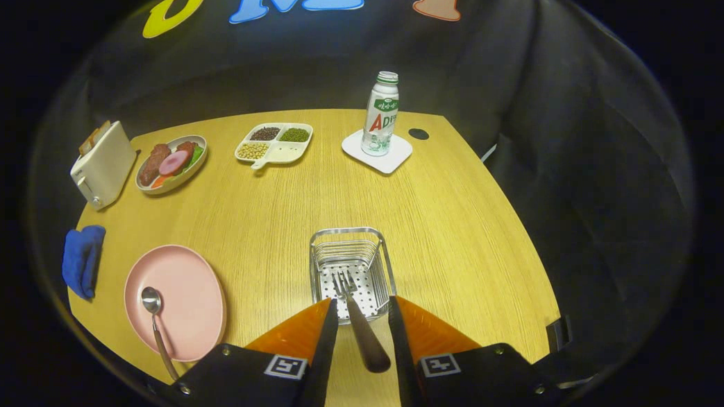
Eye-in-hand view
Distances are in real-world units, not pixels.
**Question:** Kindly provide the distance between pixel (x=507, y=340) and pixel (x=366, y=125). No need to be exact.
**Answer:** approx. 49 cm

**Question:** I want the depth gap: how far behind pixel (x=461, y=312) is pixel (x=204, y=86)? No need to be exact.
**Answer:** approx. 16 cm

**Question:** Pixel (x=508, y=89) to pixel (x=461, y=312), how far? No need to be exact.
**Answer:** approx. 72 cm

